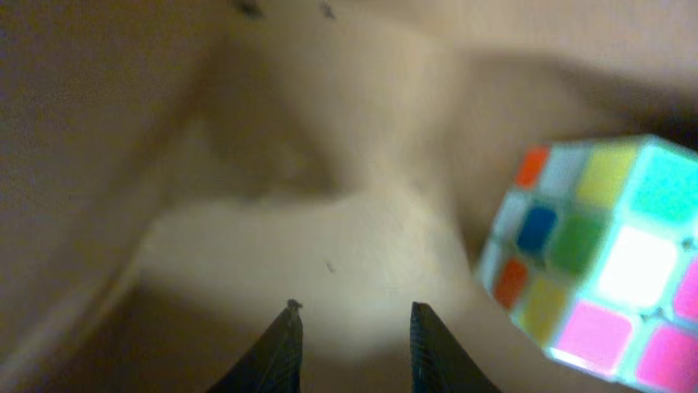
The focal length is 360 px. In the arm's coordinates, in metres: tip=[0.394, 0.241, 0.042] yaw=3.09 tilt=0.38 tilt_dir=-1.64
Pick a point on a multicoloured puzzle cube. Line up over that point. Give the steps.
Multicoloured puzzle cube: at (587, 272)
Where the gripper would land: (345, 276)
Offset right in the image ≈ 0.058 m
Offset up in the image ≈ 0.016 m
Image right, in the arm's axes = (cos(yaw), sin(yaw)) = (cos(3.09), sin(3.09)) = (-0.999, 0.052)
Image up, in the arm's axes = (-sin(yaw), cos(yaw)) = (-0.052, -0.999)
Move = offset right * image right + offset up * image up = 0.058 * (-0.999, 0.052) + 0.016 * (-0.052, -0.999) = (-0.059, -0.013) m
Goal = tip + move = (0.394, 0.241) + (-0.059, -0.013) = (0.335, 0.228) m
Distance to move = sqrt((-0.059)^2 + (-0.013)^2) = 0.060 m
Lined up already (within 0.02 m)? 0.060 >= 0.02, so no
